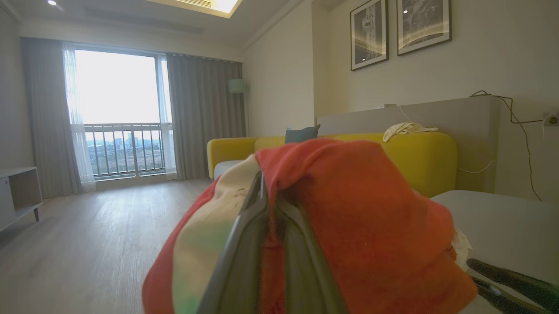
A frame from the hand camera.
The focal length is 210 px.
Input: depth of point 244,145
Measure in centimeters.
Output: 289 centimeters
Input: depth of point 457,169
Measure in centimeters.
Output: 128 centimeters
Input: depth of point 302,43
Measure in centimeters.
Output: 242 centimeters
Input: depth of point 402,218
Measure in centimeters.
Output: 9 centimeters
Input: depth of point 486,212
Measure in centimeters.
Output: 75 centimeters
